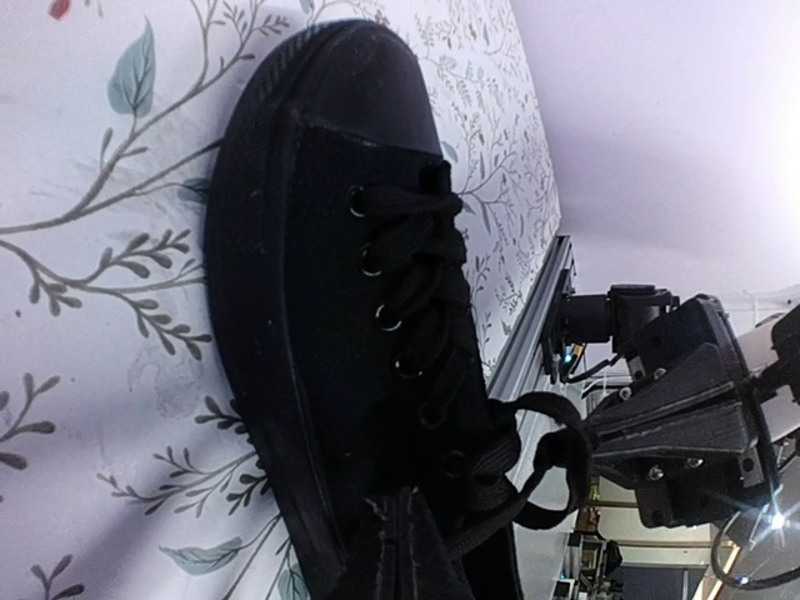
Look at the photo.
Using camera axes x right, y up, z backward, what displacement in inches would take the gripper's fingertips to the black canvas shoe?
-0.6, 2.5, -0.6
